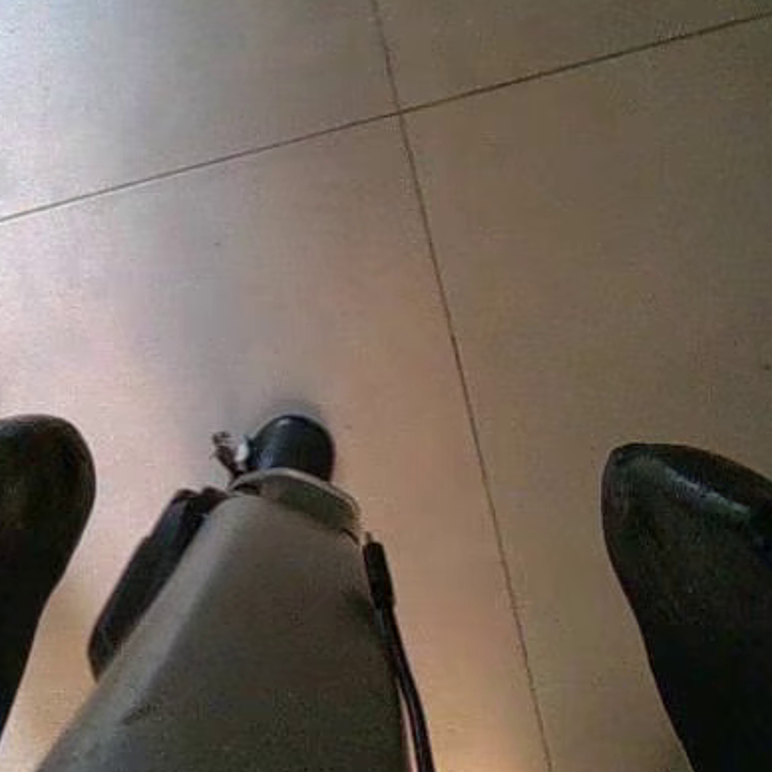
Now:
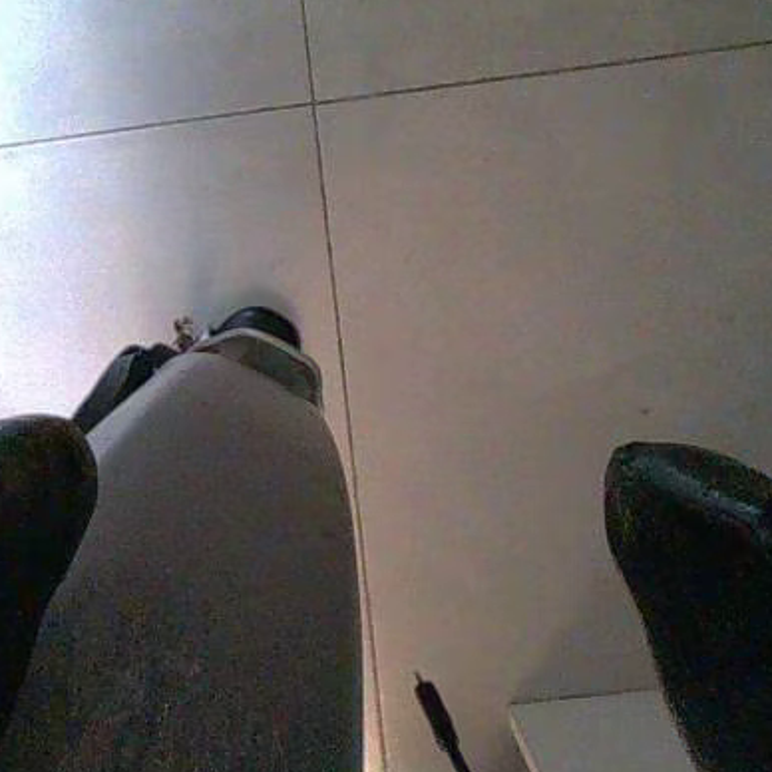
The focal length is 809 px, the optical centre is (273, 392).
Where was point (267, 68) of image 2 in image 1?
[352, 86]
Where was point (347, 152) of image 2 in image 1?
[435, 153]
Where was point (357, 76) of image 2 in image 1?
[437, 81]
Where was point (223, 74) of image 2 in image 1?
[310, 97]
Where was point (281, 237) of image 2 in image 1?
[382, 244]
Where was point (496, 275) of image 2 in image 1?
[595, 251]
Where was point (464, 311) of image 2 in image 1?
[569, 290]
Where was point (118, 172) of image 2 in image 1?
[219, 203]
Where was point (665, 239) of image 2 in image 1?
[757, 194]
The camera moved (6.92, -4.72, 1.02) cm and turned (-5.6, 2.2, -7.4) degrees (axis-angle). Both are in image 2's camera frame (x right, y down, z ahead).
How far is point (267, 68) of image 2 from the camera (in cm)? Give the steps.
Same point in image 1: (352, 86)
Lens distortion: small
Without the rotation = (352, 86) rotated by (5.6, -2.2, 7.4) degrees = (369, 5)
Shift in x = 369 - 267 = 102 px
Pixels from centre = 369 - 273 = 96 px
Depth = (focal length * move right - pixels from centre * move ahead) / shift = (809 * 6.92 - 96 * 1.02) / 102 = (5598.28 - 97.92) / 102 = 5500.36 / 102 = 53.9 cm
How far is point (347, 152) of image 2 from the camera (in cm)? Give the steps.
Same point in image 1: (435, 153)
Lens distortion: small
Without the rotation = (435, 153) rotated by (5.6, -2.2, 7.4) degrees = (443, 88)
Shift in x = 443 - 347 = 96 px
Pixels from centre = 443 - 273 = 170 px
Depth = (focal length * move right - pixels from centre * move ahead) / shift = (809 * 6.92 - 170 * 1.02) / 96 = (5598.28 - 173.4) / 96 = 5424.88 / 96 = 56.5 cm
